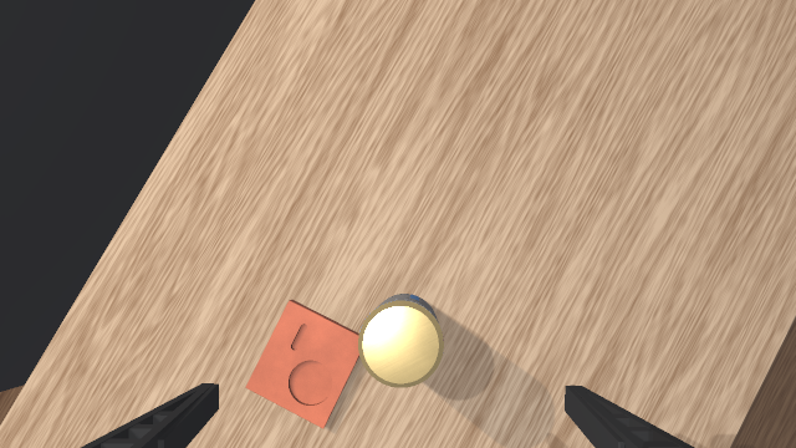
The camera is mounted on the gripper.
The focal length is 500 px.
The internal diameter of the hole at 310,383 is 4.3 cm.
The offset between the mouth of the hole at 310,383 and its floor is 0.6 cm.
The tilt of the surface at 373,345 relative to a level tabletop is 0°.
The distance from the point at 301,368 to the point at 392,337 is 15.6 cm.
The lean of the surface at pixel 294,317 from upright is 89°.
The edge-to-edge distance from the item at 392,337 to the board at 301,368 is 0.5 cm.
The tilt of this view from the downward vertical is 6°.
